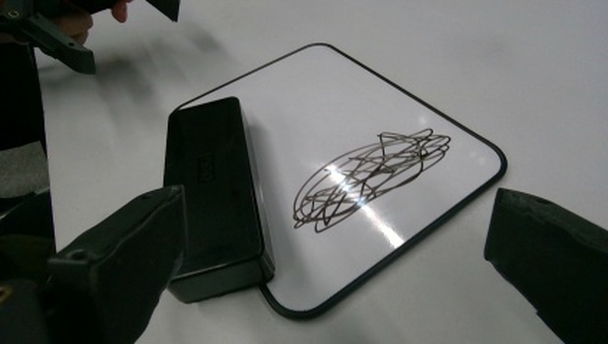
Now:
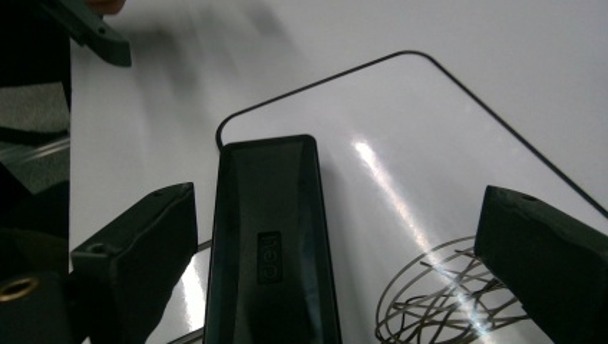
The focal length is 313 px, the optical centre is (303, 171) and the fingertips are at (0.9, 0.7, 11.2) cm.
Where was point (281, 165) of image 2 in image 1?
[214, 117]
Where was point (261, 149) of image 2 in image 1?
[199, 110]
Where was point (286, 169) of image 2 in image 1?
[217, 118]
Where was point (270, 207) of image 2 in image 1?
[206, 141]
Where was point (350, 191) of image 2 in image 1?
[273, 137]
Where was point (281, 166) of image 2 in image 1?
[214, 118]
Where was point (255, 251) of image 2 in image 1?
[196, 167]
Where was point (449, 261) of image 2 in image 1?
[344, 165]
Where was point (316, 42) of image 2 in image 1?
[245, 49]
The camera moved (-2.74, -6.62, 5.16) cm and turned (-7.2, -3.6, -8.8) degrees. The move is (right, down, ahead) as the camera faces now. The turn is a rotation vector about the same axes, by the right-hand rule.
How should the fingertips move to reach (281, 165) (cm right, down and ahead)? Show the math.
Same point in image 1: (214, 117)
Lens distortion: small
Corrected for the turn = (214, 117) rotated by (7.2, 3.6, 8.8) degrees = (245, 65)
Shift in y = 65 − 165 = -100 px
Pixels from centre = 65 − 171 = -106 px
Depth = (focal length × move down − pixels from centre × move ahead) ÷ shift = (313 × (-6.62) − (-106) × 5.16) ÷ (-100) = (-2072.06 − (-546.96)) ÷ (-100) = -1525.1 ÷ (-100) = 15.3 cm
Right of the camera = (x − centre x) × depth ÷ focal length = (281 − 303) × 15.3 ÷ 313 = -1.1 cm
Down from the camera = (y − centre y) × depth ÷ focal length = (165 − 171) × 15.3 ÷ 313 = -0.3 cm
From the fingertips = (right, down, depth) − fingertips = (-1.1, -0.3, 15.3) − (0.9, 0.7, 11.2) = (-2.0, -1.0, 4.1) cm
Between the fingers? no
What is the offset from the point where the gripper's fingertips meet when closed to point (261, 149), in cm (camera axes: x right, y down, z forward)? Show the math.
Same point in image 1: (199, 110)
Lens distortion: small
Corrected for the turn = (199, 110) rotated by (7.2, 3.6, 8.8) degrees = (231, 55)
Shift in y = 55 − 149 = -94 px
Pixels from centre = 55 − 171 = -116 px
Depth = (focal length × move down − pixels from centre × move ahead) ÷ shift = (313 × (-6.62) − (-116) × 5.16) ÷ (-94) = (-2072.06 − (-598.56)) ÷ (-94) = -1473.5 ÷ (-94) = 15.7 cm
Right of the camera = (x − centre x) × depth ÷ focal length = (261 − 303) × 15.7 ÷ 313 = -2.1 cm
Down from the camera = (y − centre y) × depth ÷ focal length = (149 − 171) × 15.7 ÷ 313 = -1.1 cm
From the fingertips = (right, down, depth) − fingertips = (-2.1, -1.1, 15.7) − (0.9, 0.7, 11.2) = (-3.0, -1.8, 4.5) cm
Between the fingers? no
